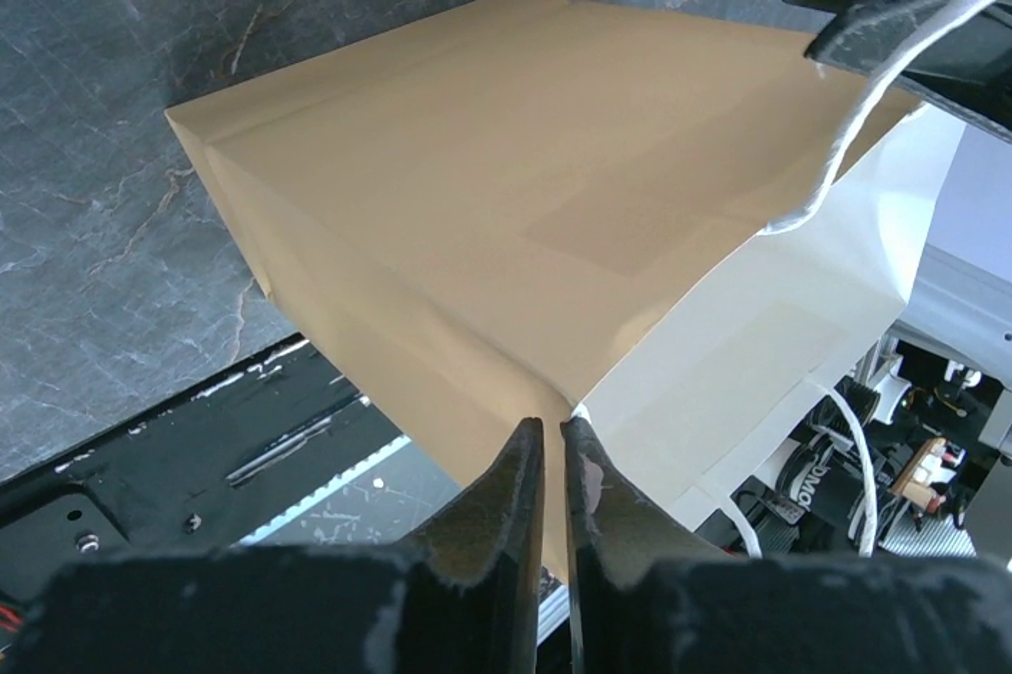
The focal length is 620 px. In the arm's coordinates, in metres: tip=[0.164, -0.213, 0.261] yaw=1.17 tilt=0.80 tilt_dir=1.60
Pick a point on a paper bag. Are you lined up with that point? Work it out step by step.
Paper bag: at (493, 179)
Where the gripper would land if it went straight down: (442, 348)
Offset right in the image ≈ 0.045 m
Offset up in the image ≈ 0.031 m
Image right, in the arm's axes = (cos(yaw), sin(yaw)) = (cos(1.17), sin(1.17)) = (0.390, 0.921)
Image up, in the arm's axes = (-sin(yaw), cos(yaw)) = (-0.921, 0.390)
Move = offset right × image right + offset up × image up = 0.045 × (0.390, 0.921) + 0.031 × (-0.921, 0.390) = (-0.011, 0.054) m
New position = tip + move = (0.164, -0.213) + (-0.011, 0.054) = (0.153, -0.159) m
Length of the move = √((-0.011)² + 0.054²) = 0.055 m
Lined up (within 0.02 m)? 0.055 ≥ 0.02, so no
